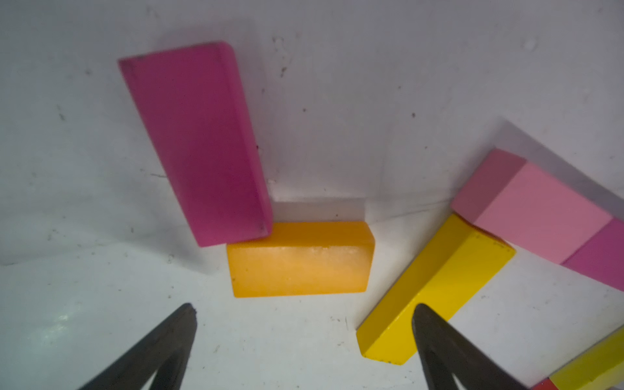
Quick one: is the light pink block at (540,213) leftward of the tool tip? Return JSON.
{"value": false}

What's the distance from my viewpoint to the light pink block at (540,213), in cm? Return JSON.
{"value_cm": 9.0}

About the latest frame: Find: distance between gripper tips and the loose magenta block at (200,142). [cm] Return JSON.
{"value_cm": 7.8}

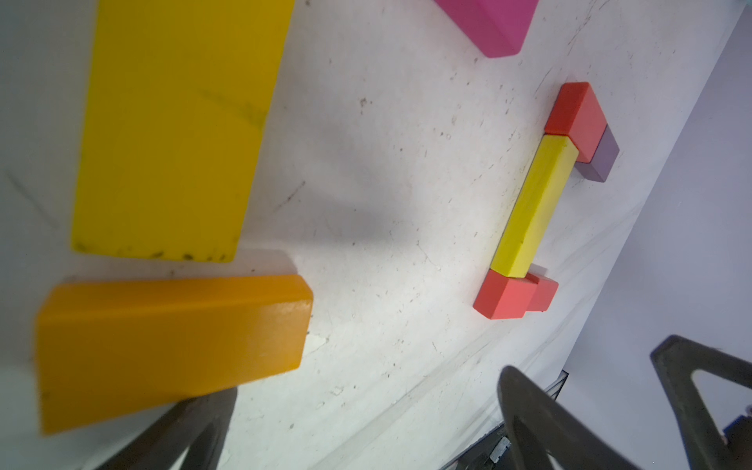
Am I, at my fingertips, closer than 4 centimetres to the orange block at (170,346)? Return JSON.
{"value": false}

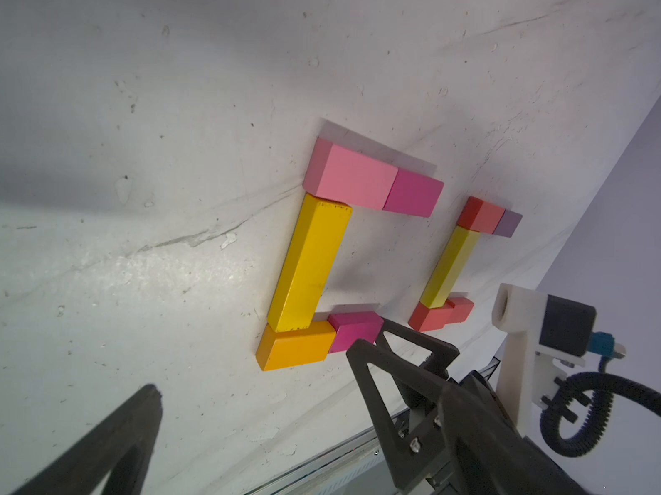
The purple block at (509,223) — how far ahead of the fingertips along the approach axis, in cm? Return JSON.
{"value_cm": 24.0}

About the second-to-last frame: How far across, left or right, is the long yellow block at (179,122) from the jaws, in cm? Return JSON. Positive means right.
{"right_cm": -3.9}

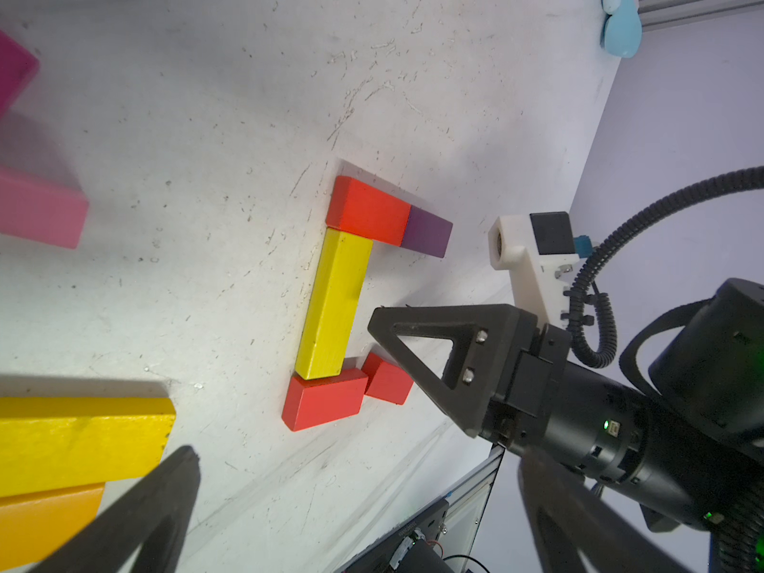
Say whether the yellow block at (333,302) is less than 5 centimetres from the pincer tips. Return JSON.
{"value": false}

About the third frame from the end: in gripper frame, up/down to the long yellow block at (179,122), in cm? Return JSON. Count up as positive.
{"up_cm": 8.2}

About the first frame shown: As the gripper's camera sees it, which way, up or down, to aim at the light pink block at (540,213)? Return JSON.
{"value": "up"}

